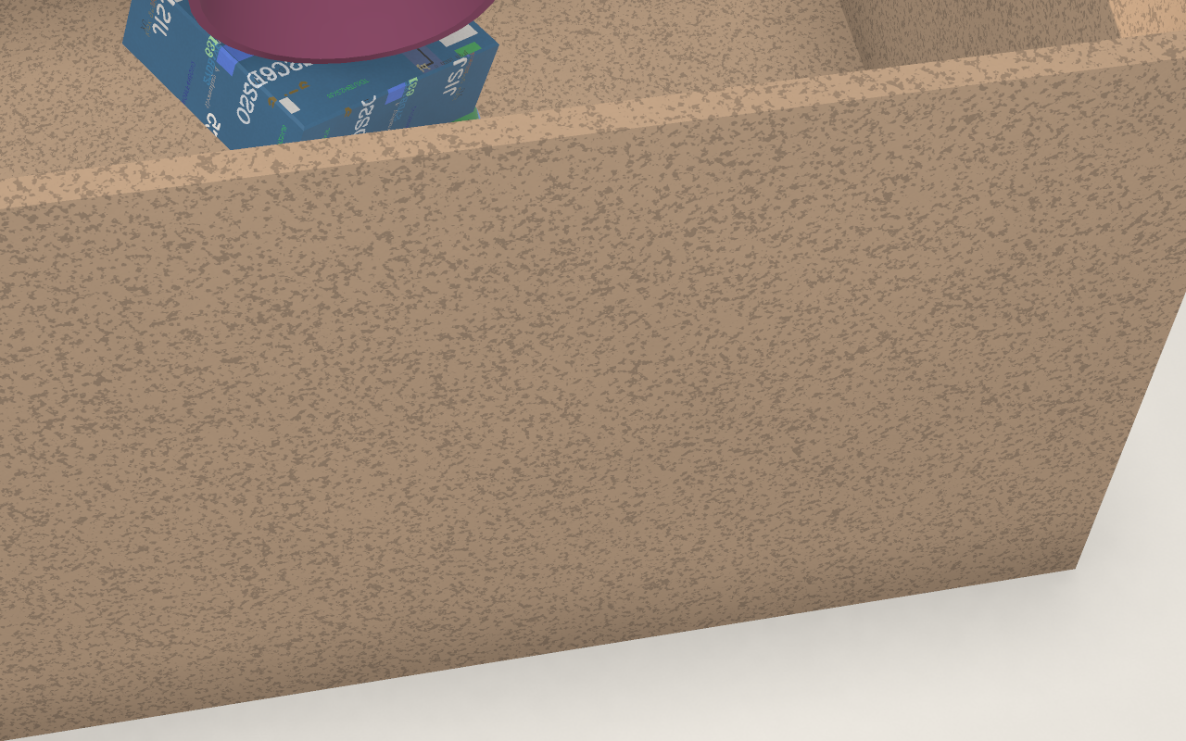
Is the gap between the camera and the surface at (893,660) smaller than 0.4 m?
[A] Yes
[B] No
[B] No
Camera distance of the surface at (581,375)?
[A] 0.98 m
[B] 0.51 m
[B] 0.51 m
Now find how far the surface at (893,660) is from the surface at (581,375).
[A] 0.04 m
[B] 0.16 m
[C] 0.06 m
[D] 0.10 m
[B] 0.16 m
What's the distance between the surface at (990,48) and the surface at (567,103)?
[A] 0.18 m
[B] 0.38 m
[A] 0.18 m
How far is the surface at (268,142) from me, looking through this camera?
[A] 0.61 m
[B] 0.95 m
[A] 0.61 m
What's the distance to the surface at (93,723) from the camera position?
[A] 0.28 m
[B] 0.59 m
[B] 0.59 m
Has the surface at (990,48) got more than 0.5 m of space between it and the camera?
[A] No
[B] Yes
[B] Yes
